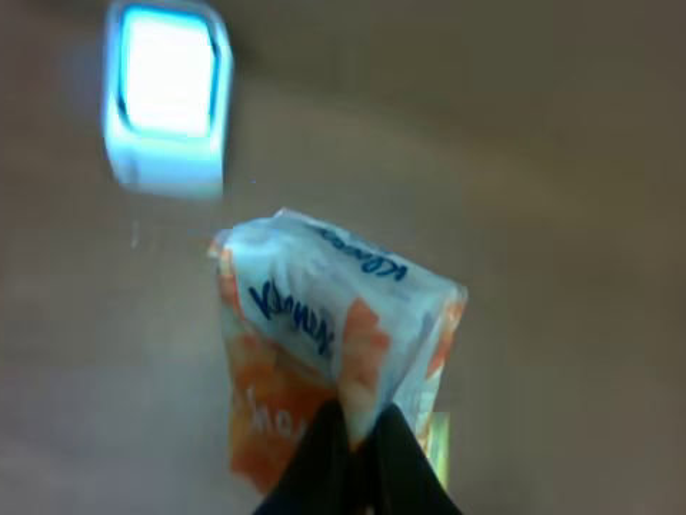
From the camera, how far is the scanner near 167,92?
14.2 in
Of the two, the tissue pack near 329,344 and the spot at pixel 602,449, which is closest to the camera?
the tissue pack near 329,344
How far is the scanner near 167,92 located from the tissue pack near 329,344?
13.1 in
